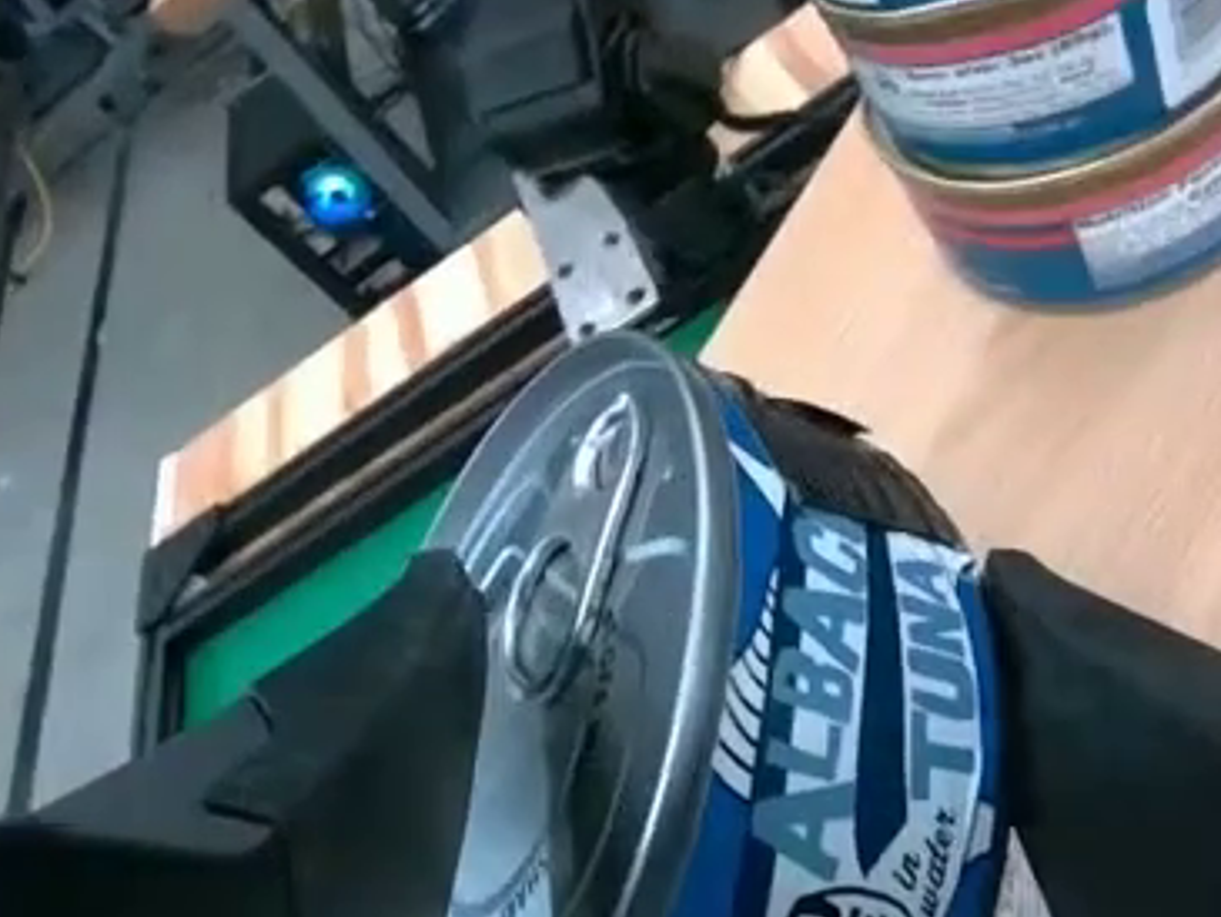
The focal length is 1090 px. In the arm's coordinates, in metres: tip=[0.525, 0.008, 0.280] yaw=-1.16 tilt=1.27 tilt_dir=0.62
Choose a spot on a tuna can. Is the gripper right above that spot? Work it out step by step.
Tuna can: pixel (854, 721)
Going straight down, the gripper lands at: (721, 610)
Gap right in the image ≈ 0.013 m
Gap up in the image ≈ -0.020 m
Image right, in the arm's axes = (cos(yaw), sin(yaw)) = (cos(-1.16), sin(-1.16)) = (0.399, -0.917)
Image up, in the arm's axes = (-sin(yaw), cos(yaw)) = (0.917, 0.399)
Move = gap right × image right + gap up × image up = 0.013 × (0.399, -0.917) + (-0.020) × (0.917, 0.399) = (-0.013, -0.020) m
New position = tip + move = (0.525, 0.008) + (-0.013, -0.020) = (0.512, -0.012) m
Length of the move = √((-0.013)² + (-0.020)²) = 0.024 m
Lined up (within 0.02 m)? 0.024 ≥ 0.02, so no
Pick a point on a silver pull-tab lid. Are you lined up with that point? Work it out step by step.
Silver pull-tab lid: pixel (573, 587)
Going straight down, the gripper lands at: (721, 610)
Gap right in the image ≈ -0.009 m
Gap up in the image ≈ -0.003 m
Image right, in the arm's axes = (cos(yaw), sin(yaw)) = (cos(-1.16), sin(-1.16)) = (0.399, -0.917)
Image up, in the arm's axes = (-sin(yaw), cos(yaw)) = (0.917, 0.399)
Move = gap right × image right + gap up × image up = -0.009 × (0.399, -0.917) + (-0.003) × (0.917, 0.399) = (-0.006, 0.007) m
New position = tip + move = (0.525, 0.008) + (-0.006, 0.007) = (0.519, 0.015) m
Length of the move = √((-0.006)² + 0.007²) = 0.009 m
Lined up (within 0.02 m)? 0.009 < 0.02, so yes
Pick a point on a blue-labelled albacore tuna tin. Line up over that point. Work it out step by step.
Blue-labelled albacore tuna tin: pixel (730, 697)
Going straight down, the gripper lands at: (721, 610)
Gap right in the image ≈ 0.007 m
Gap up in the image ≈ -0.022 m
Image right, in the arm's axes = (cos(yaw), sin(yaw)) = (cos(-1.16), sin(-1.16)) = (0.399, -0.917)
Image up, in the arm's axes = (-sin(yaw), cos(yaw)) = (0.917, 0.399)
Move = gap right × image right + gap up × image up = 0.007 × (0.399, -0.917) + (-0.022) × (0.917, 0.399) = (-0.017, -0.015) m
New position = tip + move = (0.525, 0.008) + (-0.017, -0.015) = (0.508, -0.007) m
Length of the move = √((-0.017)² + (-0.015)²) = 0.023 m
Lined up already (within 0.02 m)? 0.023 ≥ 0.02, so no
